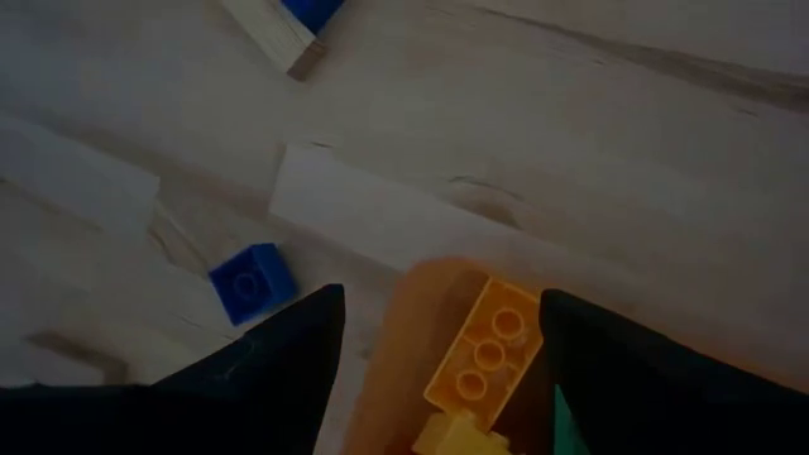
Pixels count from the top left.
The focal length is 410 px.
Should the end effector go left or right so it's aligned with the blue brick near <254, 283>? Left.
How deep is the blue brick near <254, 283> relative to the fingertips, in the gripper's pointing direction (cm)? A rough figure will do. About 9 centimetres.
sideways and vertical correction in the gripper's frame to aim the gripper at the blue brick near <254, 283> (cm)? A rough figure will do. Left: 9 centimetres, down: 5 centimetres.
